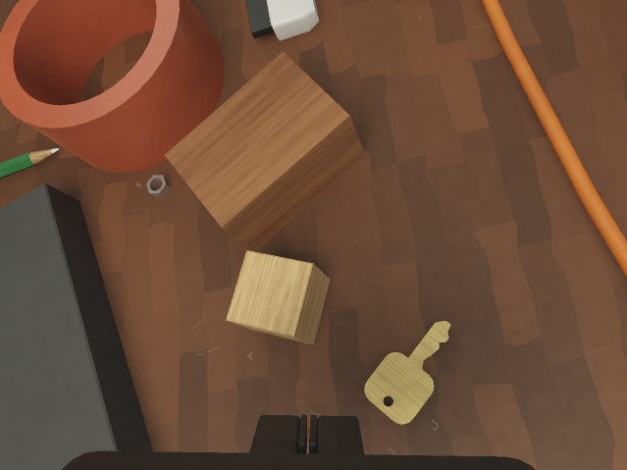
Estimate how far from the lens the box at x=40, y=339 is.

230 millimetres.

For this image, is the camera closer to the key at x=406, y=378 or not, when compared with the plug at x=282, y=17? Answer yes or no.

Yes.

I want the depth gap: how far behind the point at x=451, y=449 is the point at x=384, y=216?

35 millimetres.

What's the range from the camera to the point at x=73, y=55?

292 millimetres.

